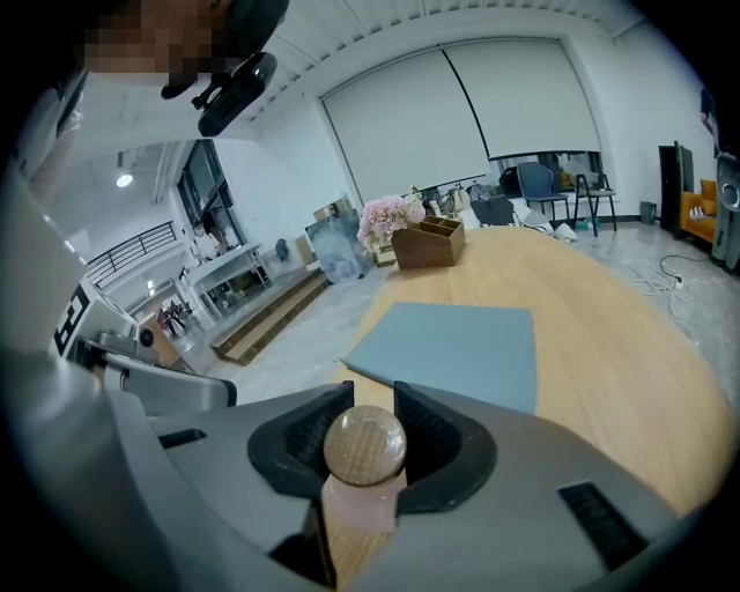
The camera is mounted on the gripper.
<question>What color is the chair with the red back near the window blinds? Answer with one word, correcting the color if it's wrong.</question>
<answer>Blue</answer>
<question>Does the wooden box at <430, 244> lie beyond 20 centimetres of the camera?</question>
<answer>yep</answer>
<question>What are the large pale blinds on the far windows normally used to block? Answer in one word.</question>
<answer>Sunlight</answer>
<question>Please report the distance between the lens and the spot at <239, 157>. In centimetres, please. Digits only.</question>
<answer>225.2</answer>
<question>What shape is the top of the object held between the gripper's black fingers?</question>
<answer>The top of the held object is round.</answer>
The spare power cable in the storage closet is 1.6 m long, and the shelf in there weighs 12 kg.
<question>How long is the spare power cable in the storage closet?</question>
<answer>1.6 m long</answer>
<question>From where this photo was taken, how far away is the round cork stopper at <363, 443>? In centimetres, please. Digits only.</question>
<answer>6.9</answer>
